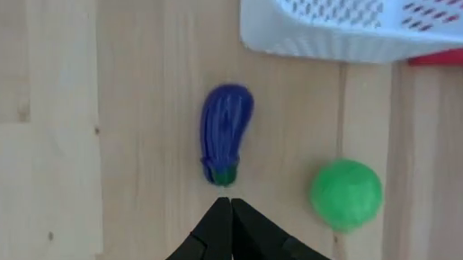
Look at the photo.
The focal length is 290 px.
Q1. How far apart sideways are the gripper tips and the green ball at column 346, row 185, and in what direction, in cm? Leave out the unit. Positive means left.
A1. -9.0

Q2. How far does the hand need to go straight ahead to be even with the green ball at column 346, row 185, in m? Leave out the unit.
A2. 0.094

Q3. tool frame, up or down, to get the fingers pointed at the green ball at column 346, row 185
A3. down

